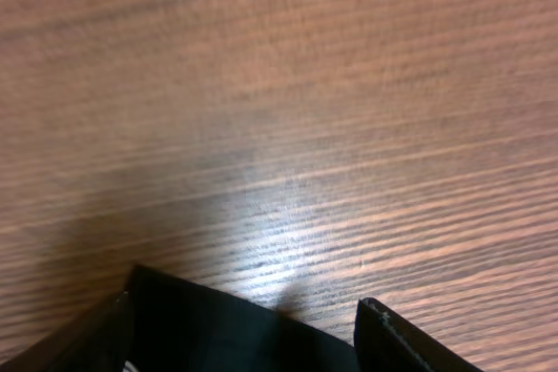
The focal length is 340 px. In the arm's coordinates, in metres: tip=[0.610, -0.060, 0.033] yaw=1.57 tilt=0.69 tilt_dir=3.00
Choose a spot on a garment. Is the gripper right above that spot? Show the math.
Garment: pixel (172, 330)
Spot straight below the gripper: (233, 299)
Gap right in the picture ≈ -0.022 m
Gap up in the picture ≈ -0.011 m
Picture right, in the arm's axes = (cos(yaw), sin(yaw)) = (cos(1.57), sin(1.57)) = (0.001, 1.000)
Picture up, in the arm's axes = (-sin(yaw), cos(yaw)) = (-1.000, 0.001)
Move = gap right * picture right + gap up * picture up = -0.022 * (0.001, 1.000) + (-0.011) * (-1.000, 0.001) = (0.011, -0.022) m
Target = tip + move = (0.610, -0.060) + (0.011, -0.022) = (0.621, -0.082) m
Length of the move = sqrt(0.011^2 + (-0.022)^2) = 0.025 m
Lined up (within 0.02 m)? 0.025 >= 0.02, so no
